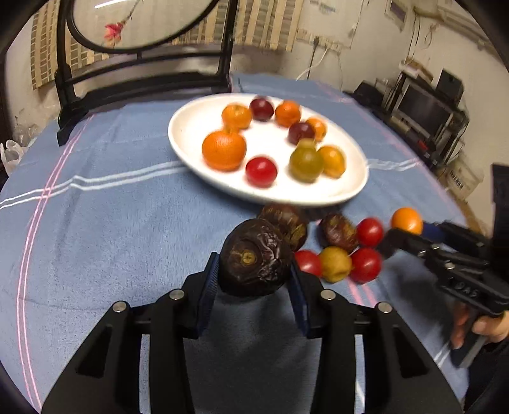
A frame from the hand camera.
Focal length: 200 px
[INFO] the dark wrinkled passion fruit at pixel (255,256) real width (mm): 41
